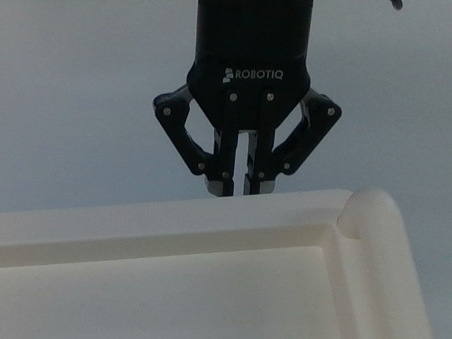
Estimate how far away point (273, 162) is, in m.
0.529
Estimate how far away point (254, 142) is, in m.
0.523
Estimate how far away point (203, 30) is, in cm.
48.0
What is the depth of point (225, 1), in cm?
45.9
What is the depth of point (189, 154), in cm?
51.6
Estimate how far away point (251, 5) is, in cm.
45.4
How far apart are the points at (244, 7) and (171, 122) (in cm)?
9.0
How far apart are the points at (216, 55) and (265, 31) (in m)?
0.035
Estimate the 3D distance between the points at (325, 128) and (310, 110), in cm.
1.7
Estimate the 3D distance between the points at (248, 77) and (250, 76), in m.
0.001
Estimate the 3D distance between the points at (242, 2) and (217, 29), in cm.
2.4
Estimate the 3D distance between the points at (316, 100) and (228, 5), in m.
0.098
